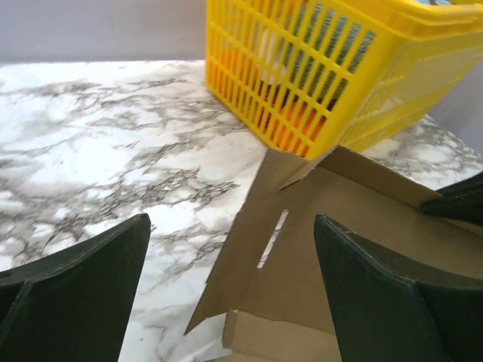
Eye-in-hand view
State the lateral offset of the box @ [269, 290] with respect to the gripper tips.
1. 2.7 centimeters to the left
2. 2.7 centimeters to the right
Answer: 2.
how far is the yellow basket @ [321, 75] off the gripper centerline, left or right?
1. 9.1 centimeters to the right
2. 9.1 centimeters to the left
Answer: 1.
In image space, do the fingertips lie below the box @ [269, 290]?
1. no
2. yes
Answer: 1.
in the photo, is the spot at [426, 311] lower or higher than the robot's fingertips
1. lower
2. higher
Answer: 1.
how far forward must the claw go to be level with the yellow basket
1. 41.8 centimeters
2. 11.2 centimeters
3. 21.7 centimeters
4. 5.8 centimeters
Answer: 3.
